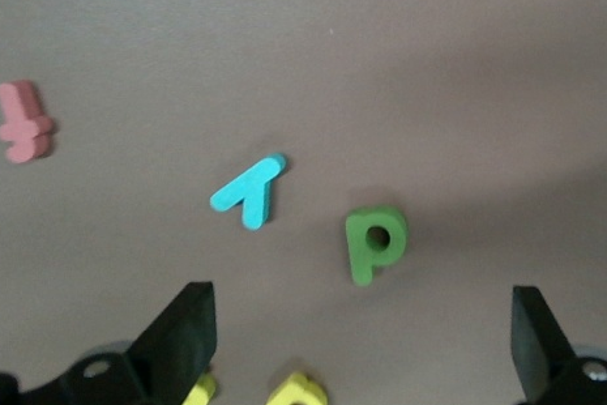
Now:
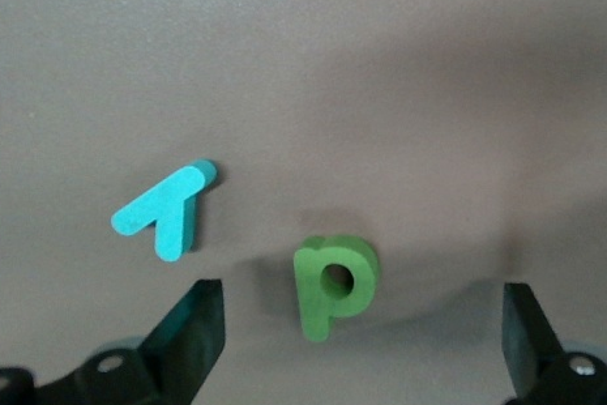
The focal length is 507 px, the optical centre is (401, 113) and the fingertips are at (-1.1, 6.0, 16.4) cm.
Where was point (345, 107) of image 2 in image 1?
[380, 110]
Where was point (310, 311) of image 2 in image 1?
[357, 262]
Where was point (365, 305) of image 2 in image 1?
[398, 256]
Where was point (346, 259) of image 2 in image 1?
[384, 222]
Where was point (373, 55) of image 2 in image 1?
[400, 72]
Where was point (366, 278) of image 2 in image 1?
[399, 236]
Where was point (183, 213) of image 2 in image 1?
[263, 193]
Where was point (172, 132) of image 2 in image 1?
[253, 134]
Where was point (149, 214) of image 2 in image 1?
[238, 195]
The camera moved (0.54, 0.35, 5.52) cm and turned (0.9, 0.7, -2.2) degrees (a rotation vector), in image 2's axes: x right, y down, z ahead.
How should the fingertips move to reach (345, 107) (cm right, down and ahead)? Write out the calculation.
Match in image 1: (380, 110)
Lens distortion: small
Without the rotation = (380, 110) rotated by (-0.9, -0.7, 2.2) degrees = (374, 117)
Shift in x = 374 − 345 = 29 px
Pixels from centre = 374 − 401 = -27 px
Depth = (focal length × move right − pixels from centre × move ahead) ÷ shift = (507 × 0.54 − (-27) × 5.52) ÷ 29 = (273.78 − (-149.04)) ÷ 29 = 422.82 ÷ 29 = 14.6 cm
Right of the camera = (x − centre x) × depth ÷ focal length = (345 − 401) × 14.6 ÷ 507 = -1.6 cm
Down from the camera = (y − centre y) × depth ÷ focal length = (107 − 113) × 14.6 ÷ 507 = -0.2 cm
From the fingertips = (right, down, depth) − fingertips = (-1.6, -0.2, 14.6) − (-1.1, 6.0, 16.4) = (-0.5, -6.2, -1.8) cm
Would the fingertips close on that exact spot? no
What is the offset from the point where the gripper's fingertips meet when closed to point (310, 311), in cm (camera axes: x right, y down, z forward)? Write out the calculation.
Match in image 1: (357, 262)
Lens distortion: small
Without the rotation = (357, 262) rotated by (-0.9, -0.7, 2.2) degrees = (345, 269)
Shift in y = 269 − 311 = -42 px
Pixels from centre = 269 − 113 = 156 px
Depth = (focal length × move down − pixels from centre × move ahead) ÷ shift = (507 × 0.35 − 156 × 5.52) ÷ (-42) = (177.45 − 861.12) ÷ (-42) = -683.67 ÷ (-42) = 16.3 cm
Right of the camera = (x − centre x) × depth ÷ focal length = (310 − 401) × 16.3 ÷ 507 = -2.9 cm
Down from the camera = (y − centre y) × depth ÷ focal length = (311 − 113) × 16.3 ÷ 507 = 6.4 cm
From the fingertips = (right, down, depth) − fingertips = (-2.9, 6.4, 16.3) − (-1.1, 6.0, 16.4) = (-1.8, 0.4, -0.1) cm
Would the fingertips close on that exact spot? yes
